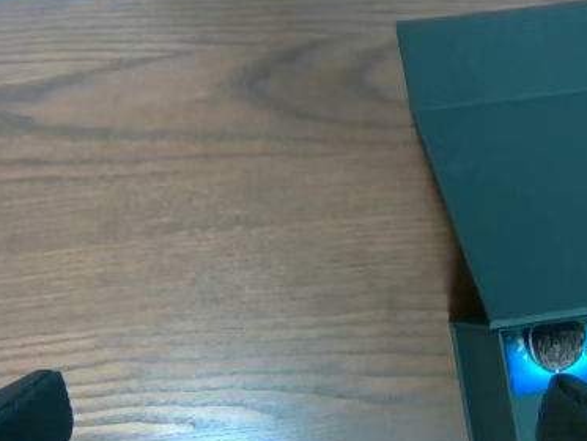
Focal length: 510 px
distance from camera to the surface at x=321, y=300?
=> 384 mm.
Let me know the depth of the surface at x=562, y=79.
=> 408 mm.
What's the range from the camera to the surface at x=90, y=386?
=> 374 mm.
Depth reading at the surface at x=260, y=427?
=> 371 mm.
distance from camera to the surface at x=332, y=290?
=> 385 mm.
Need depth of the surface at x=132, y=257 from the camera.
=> 387 mm.
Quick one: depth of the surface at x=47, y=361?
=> 376 mm.
